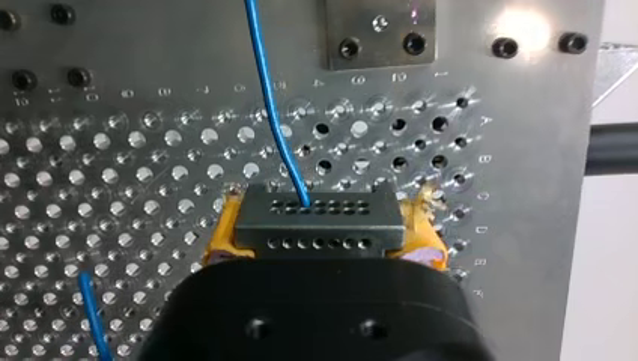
farther from viewpoint the dark grey connector at (316, 205) vs the bolted metal plate at (381, 35) - the bolted metal plate
pixel (298, 166) depth from viewpoint - 0.242 meters
closer one (pixel (552, 330), pixel (328, 33)) - pixel (328, 33)
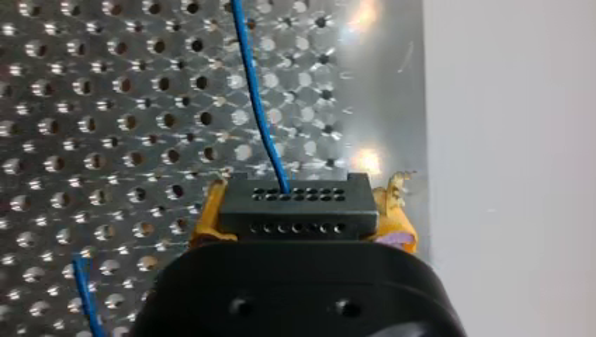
farther from viewpoint the black connector at (295, 204) vs pixel (461, 136) - pixel (461, 136)
pixel (132, 16) depth from viewpoint - 0.224 meters
closer one (pixel (300, 318), pixel (537, 135)) - pixel (300, 318)
